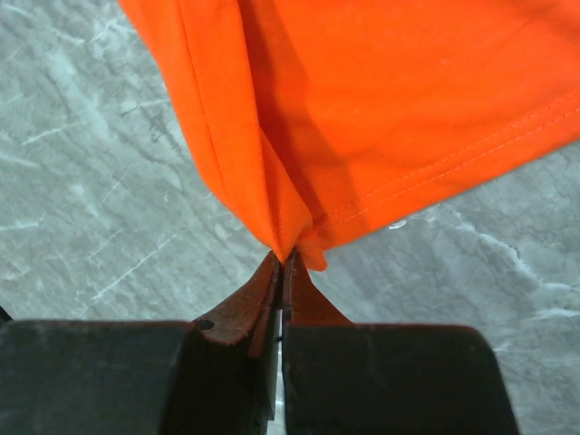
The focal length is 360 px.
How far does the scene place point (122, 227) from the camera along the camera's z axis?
0.698ft

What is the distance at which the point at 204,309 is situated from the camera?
0.223m

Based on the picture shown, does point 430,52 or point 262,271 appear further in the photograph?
point 430,52

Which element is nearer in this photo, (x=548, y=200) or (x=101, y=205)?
(x=548, y=200)

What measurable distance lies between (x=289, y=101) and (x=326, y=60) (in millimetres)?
23

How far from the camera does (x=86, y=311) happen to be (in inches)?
9.65

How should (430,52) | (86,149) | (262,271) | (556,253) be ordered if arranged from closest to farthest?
1. (262,271)
2. (430,52)
3. (556,253)
4. (86,149)

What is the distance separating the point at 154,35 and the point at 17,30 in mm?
85

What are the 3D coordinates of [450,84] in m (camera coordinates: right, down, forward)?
(0.063, -0.054, 0.145)

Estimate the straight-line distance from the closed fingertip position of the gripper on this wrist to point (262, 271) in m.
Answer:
0.032

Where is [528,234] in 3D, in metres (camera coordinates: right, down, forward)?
(0.110, 0.009, 0.167)

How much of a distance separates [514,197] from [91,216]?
0.231m

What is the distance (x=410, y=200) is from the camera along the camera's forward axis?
0.167 metres

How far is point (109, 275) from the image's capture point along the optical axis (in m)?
0.229

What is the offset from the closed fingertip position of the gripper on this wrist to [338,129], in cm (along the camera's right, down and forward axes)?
(2.3, -5.6, 0.7)

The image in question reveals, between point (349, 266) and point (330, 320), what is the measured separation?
0.384 feet

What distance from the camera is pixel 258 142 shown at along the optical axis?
0.477ft

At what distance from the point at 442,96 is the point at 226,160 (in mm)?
93

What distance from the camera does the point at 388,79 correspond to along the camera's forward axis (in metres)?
0.148

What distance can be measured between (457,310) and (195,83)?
0.556 ft

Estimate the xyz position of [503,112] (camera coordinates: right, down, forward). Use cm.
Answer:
(8.5, -4.2, 14.5)

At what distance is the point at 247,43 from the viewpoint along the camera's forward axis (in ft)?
0.503

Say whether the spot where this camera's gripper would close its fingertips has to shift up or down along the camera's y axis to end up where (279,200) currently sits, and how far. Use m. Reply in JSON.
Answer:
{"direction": "up", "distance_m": 0.025}

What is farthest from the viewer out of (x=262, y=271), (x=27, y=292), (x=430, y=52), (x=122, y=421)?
(x=27, y=292)

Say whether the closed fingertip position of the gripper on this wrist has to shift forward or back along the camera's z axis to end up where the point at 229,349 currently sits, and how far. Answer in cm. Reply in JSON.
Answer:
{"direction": "back", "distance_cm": 10.5}

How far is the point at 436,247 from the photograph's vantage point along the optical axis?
178 millimetres

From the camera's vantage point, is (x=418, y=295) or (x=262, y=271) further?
(x=418, y=295)
